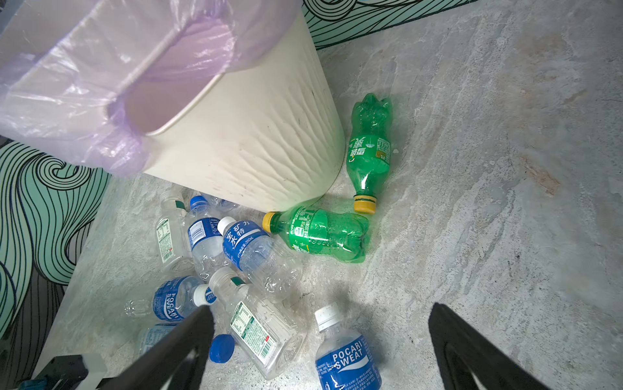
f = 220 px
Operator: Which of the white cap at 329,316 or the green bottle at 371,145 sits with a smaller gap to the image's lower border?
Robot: the white cap
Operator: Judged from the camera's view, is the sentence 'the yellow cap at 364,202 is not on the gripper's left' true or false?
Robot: true
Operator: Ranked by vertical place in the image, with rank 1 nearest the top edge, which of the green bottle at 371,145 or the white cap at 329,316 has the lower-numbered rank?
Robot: the green bottle
